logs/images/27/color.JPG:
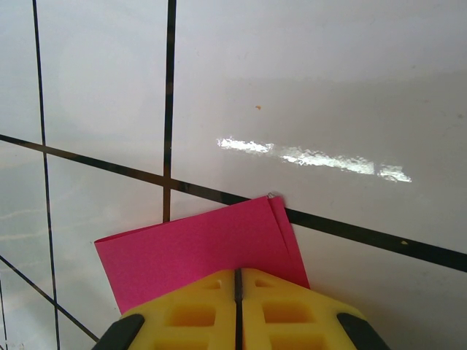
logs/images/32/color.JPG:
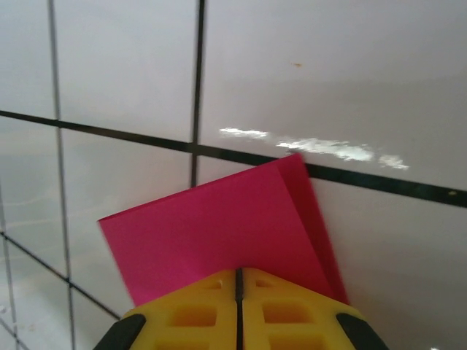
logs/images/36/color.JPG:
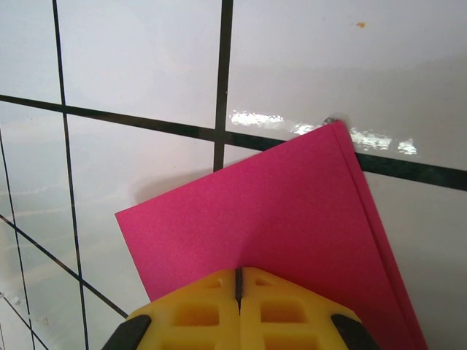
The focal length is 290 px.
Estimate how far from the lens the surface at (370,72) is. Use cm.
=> approximately 6.2 cm
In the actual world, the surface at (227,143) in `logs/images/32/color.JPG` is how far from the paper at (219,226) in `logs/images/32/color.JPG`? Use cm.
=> approximately 2.8 cm
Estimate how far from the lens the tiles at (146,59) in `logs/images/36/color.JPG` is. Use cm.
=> approximately 10.1 cm
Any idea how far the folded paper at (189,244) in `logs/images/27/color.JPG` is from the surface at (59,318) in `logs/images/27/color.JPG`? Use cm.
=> approximately 14.5 cm
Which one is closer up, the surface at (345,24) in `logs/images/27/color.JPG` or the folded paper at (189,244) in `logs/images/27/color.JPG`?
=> the surface at (345,24) in `logs/images/27/color.JPG`
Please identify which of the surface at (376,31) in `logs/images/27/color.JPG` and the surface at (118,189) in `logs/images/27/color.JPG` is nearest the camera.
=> the surface at (376,31) in `logs/images/27/color.JPG`
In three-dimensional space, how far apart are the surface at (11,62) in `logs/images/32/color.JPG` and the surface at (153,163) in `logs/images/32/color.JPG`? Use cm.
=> approximately 13.6 cm
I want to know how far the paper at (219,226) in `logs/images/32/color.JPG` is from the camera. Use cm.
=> approximately 9.2 cm
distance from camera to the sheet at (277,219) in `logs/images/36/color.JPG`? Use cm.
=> approximately 8.0 cm
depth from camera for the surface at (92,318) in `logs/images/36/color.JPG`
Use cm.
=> approximately 17.2 cm
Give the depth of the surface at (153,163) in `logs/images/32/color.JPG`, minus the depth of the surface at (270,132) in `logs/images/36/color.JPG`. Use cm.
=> 4.2 cm
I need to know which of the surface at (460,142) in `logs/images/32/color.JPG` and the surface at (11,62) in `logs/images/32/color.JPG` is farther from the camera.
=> the surface at (11,62) in `logs/images/32/color.JPG`
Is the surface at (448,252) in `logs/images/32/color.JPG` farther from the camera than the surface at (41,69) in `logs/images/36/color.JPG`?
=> no
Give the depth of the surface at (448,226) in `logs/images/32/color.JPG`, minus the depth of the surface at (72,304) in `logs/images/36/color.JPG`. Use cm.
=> -11.9 cm
